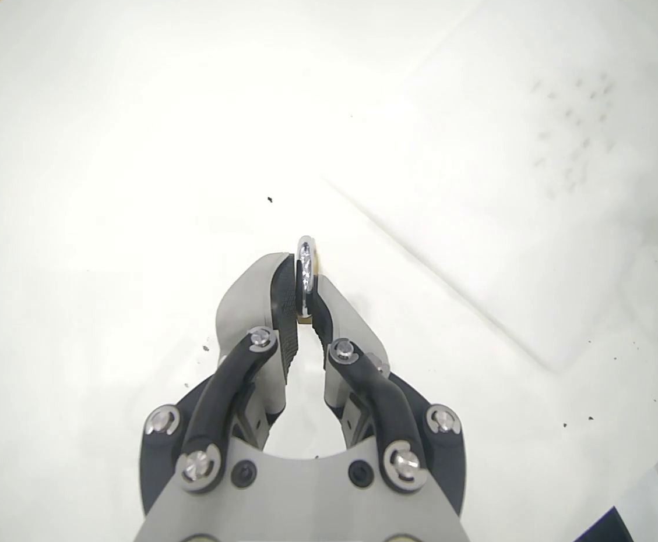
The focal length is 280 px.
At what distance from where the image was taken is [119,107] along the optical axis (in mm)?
177

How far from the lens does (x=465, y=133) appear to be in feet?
0.637

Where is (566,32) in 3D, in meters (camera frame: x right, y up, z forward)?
(0.188, 0.189, 0.212)

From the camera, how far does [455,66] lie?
200mm

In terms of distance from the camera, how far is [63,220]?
0.166m

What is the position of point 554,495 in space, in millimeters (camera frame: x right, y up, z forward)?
(153, -151, 175)

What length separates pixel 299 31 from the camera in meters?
0.194

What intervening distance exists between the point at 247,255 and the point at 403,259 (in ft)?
0.326

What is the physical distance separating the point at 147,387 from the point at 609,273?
0.317 m

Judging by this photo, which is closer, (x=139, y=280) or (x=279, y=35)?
(x=139, y=280)

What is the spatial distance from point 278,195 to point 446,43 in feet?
0.542

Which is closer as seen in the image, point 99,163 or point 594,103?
point 99,163

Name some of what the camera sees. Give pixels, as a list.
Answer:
- lock (308, 264)

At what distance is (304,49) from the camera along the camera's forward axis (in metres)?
0.193

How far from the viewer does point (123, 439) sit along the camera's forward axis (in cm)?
15.5

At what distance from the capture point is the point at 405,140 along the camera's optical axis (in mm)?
190

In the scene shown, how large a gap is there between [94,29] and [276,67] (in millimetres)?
143
